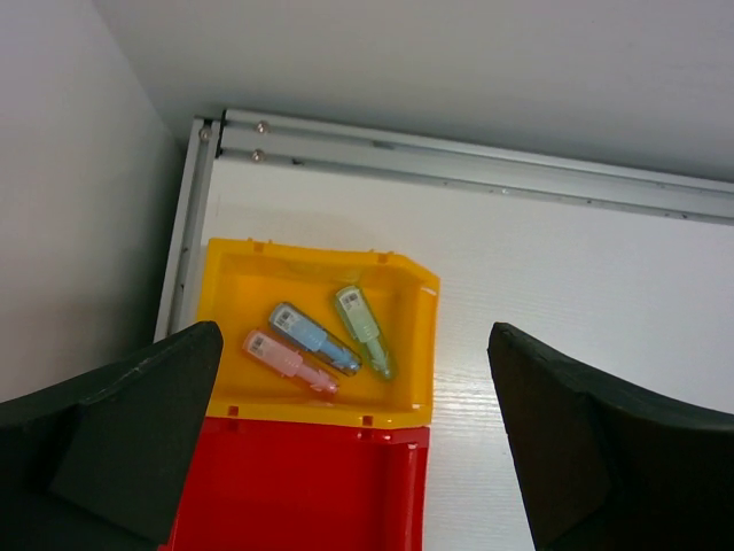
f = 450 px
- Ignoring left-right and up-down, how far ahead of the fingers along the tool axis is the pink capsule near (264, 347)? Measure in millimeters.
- about 102 mm
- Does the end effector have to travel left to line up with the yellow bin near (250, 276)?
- yes
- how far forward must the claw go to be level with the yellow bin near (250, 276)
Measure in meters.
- about 0.163 m
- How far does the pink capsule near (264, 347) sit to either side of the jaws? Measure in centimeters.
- left 7.8 cm
